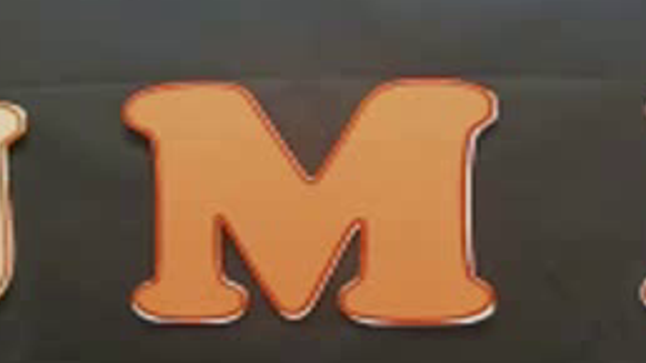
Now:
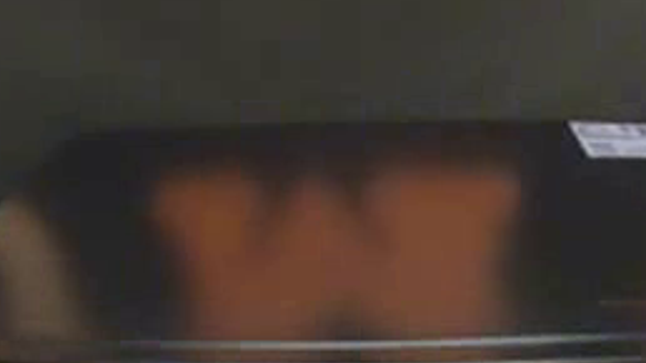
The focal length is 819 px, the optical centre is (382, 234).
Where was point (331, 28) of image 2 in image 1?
out of view
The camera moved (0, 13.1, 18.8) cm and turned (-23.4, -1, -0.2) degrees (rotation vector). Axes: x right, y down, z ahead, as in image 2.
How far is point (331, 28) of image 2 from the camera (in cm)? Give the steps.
Same point in image 1: out of view, so can't triangulate
Depth by eye ≈ 77.9 cm
